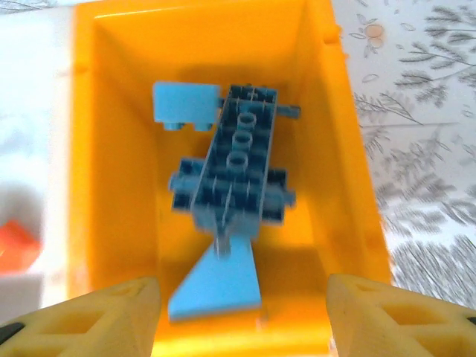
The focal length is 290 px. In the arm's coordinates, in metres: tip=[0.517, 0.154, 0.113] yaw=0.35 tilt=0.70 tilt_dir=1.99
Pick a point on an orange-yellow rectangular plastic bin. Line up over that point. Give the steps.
Orange-yellow rectangular plastic bin: pixel (280, 44)
Where the gripper would land: (249, 276)
Offset right in the image ~ 0.020 m
Offset up in the image ~ 0.122 m
Image right, in the arm's axes = (cos(yaw), sin(yaw)) = (cos(0.35), sin(0.35)) = (0.939, 0.343)
Image up, in the arm's axes = (-sin(yaw), cos(yaw)) = (-0.343, 0.939)
Move = offset right * image right + offset up * image up = 0.020 * (0.939, 0.343) + 0.122 * (-0.343, 0.939) = (-0.023, 0.121) m
Goal = tip + move = (0.517, 0.154) + (-0.023, 0.121) = (0.494, 0.275) m
Distance to move = sqrt((-0.023)**2 + 0.121**2) = 0.123 m
Lined up already (within 0.02 m)? 0.123 >= 0.02, so no
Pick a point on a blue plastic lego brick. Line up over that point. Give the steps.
Blue plastic lego brick: pixel (181, 103)
Where the gripper would land: (249, 276)
Offset right in the image ~ -0.031 m
Offset up in the image ~ 0.082 m
Image right, in the arm's axes = (cos(yaw), sin(yaw)) = (cos(0.35), sin(0.35)) = (0.939, 0.343)
Image up, in the arm's axes = (-sin(yaw), cos(yaw)) = (-0.343, 0.939)
Move = offset right * image right + offset up * image up = -0.031 * (0.939, 0.343) + 0.082 * (-0.343, 0.939) = (-0.057, 0.066) m
Goal = tip + move = (0.517, 0.154) + (-0.057, 0.066) = (0.460, 0.220) m
Distance to move = sqrt((-0.057)**2 + 0.066**2) = 0.087 m
Lined up already (within 0.02 m)? 0.087 >= 0.02, so no
